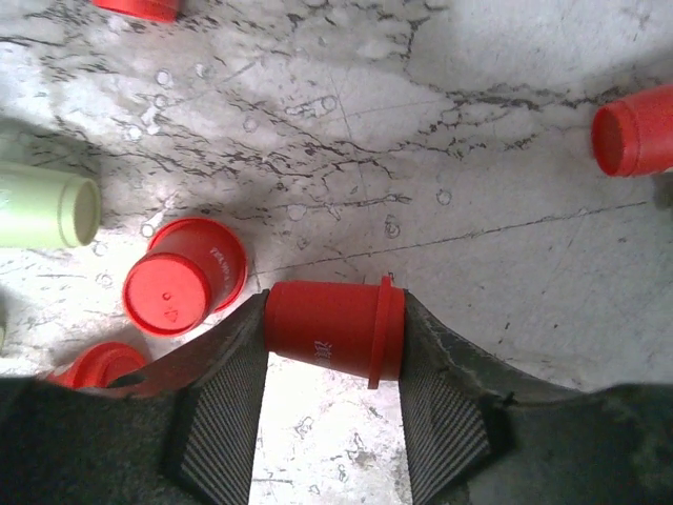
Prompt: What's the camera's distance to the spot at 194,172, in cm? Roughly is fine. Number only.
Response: 15

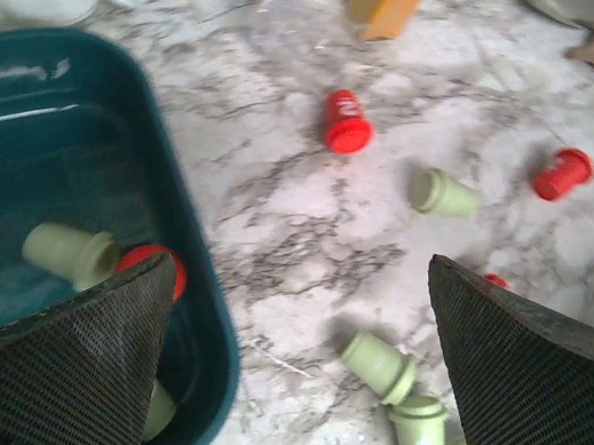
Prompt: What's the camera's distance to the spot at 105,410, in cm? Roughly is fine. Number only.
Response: 10

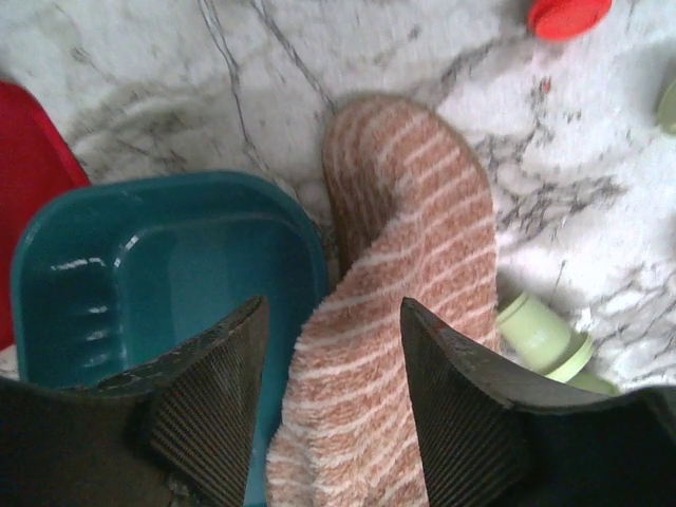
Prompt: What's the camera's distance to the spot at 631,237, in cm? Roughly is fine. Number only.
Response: 22

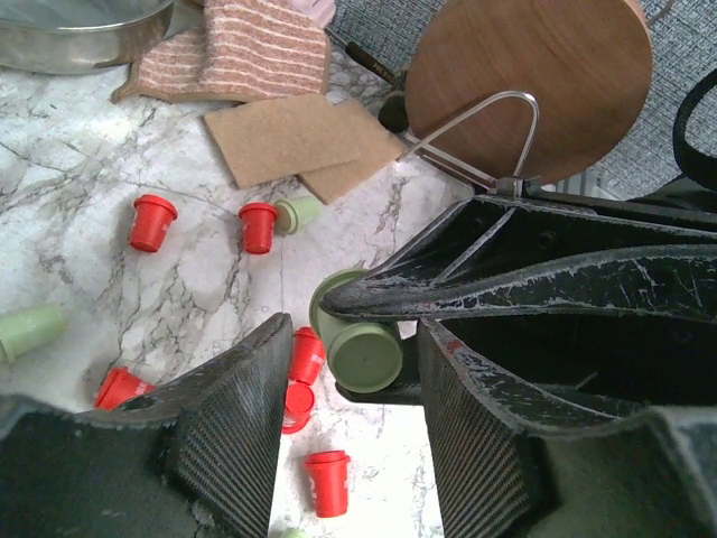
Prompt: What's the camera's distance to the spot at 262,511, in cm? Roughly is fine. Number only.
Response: 11

